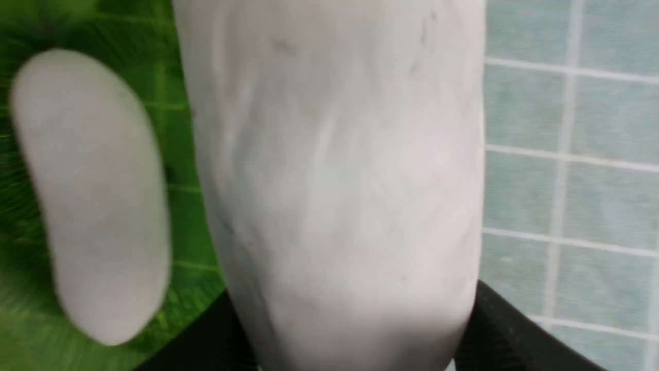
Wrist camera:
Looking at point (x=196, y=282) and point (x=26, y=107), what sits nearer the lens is point (x=26, y=107).
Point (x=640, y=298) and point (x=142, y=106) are 25.1cm apart.
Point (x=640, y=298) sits 21.9cm from the camera.
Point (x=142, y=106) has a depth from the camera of 22.2cm.
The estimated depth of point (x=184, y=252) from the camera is 23.2cm.
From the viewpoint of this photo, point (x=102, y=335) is 20.4cm away.
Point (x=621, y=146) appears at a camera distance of 21.2cm.
